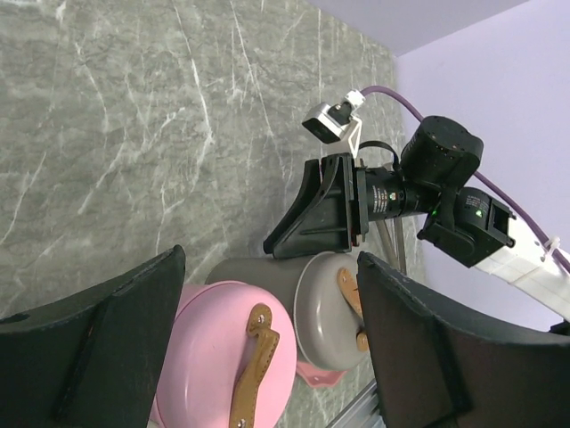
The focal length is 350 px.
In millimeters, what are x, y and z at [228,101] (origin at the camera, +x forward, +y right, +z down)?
(456, -73, -151)

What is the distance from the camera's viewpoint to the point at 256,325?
8.92 inches

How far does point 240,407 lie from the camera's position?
211 mm

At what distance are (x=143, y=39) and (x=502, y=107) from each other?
0.790m

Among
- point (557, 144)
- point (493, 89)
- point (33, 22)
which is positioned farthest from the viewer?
point (493, 89)

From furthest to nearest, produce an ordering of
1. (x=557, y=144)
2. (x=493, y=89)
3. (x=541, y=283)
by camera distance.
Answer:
(x=493, y=89) > (x=557, y=144) > (x=541, y=283)

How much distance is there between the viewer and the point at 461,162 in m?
0.342

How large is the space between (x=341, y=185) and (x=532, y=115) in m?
0.674

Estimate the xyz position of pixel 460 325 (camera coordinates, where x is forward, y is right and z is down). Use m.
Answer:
(0.073, 0.037, 0.023)

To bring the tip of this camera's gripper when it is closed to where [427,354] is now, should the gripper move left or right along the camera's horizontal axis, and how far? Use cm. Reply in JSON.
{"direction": "right", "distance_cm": 3.8}

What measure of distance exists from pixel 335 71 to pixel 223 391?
0.618 m

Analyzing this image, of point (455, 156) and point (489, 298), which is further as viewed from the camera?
point (489, 298)

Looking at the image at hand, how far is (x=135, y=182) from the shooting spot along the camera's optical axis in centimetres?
35.1

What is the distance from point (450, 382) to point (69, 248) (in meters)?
0.319

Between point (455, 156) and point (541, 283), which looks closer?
point (455, 156)

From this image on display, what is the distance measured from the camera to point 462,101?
33.64 inches

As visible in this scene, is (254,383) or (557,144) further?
(557,144)

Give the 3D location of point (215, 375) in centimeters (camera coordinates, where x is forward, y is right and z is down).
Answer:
(20.2, -4.0, 9.3)

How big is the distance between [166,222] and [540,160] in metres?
0.815

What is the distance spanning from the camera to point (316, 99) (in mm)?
610

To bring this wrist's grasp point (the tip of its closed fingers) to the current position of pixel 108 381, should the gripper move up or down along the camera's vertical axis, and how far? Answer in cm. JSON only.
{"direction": "down", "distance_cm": 2.4}

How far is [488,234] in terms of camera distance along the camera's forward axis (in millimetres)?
359

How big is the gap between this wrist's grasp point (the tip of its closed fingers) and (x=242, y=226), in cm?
30.5

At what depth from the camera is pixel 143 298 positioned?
0.353ft

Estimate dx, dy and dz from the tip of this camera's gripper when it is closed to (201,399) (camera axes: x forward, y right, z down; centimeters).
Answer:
(4.5, -4.0, 8.5)

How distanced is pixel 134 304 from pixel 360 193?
0.290 meters

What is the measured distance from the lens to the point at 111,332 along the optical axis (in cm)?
8.9
